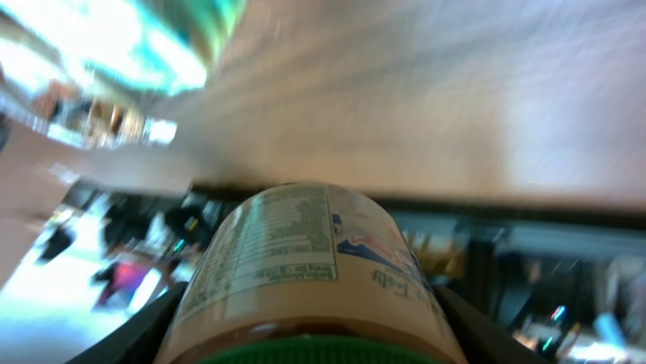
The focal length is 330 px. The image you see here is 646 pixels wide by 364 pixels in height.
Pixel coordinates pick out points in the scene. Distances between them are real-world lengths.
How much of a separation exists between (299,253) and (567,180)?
0.217 metres

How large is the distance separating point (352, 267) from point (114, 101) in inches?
8.02

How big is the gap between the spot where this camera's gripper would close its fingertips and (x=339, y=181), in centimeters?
22.7

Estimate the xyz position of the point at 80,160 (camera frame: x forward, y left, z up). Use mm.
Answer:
(547, 405, 34)

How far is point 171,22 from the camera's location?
121 mm

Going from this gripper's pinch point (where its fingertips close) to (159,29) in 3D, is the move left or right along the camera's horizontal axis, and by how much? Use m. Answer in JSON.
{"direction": "left", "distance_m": 0.059}

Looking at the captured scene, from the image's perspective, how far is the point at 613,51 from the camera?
12.6cm

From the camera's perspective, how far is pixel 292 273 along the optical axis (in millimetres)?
65

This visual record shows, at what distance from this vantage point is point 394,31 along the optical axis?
147mm

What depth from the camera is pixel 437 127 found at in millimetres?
201

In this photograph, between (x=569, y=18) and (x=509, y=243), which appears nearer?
(x=569, y=18)

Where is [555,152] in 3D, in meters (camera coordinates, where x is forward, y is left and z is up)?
(0.188, -0.137, 0.016)

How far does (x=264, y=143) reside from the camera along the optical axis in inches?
11.37

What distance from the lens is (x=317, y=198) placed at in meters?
0.088

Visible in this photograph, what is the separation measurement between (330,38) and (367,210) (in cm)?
10.8

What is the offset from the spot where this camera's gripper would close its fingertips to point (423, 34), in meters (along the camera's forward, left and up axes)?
(0.050, -0.046, 0.099)

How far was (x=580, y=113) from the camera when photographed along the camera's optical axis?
15.9 centimetres

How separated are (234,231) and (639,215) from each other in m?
0.278

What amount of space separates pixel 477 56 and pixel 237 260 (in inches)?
5.40

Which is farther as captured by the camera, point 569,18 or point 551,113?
point 551,113

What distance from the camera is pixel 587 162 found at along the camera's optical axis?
18.8cm

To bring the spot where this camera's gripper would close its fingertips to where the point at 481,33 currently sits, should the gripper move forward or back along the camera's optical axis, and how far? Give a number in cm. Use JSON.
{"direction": "forward", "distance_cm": 4.1}

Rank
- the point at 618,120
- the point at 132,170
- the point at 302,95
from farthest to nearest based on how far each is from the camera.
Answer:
1. the point at 132,170
2. the point at 302,95
3. the point at 618,120

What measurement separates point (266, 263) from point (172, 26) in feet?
0.336

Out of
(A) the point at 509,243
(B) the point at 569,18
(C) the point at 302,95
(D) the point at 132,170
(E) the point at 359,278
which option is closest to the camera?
(E) the point at 359,278

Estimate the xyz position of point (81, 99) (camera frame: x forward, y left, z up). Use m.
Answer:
(0.199, 0.146, 0.049)
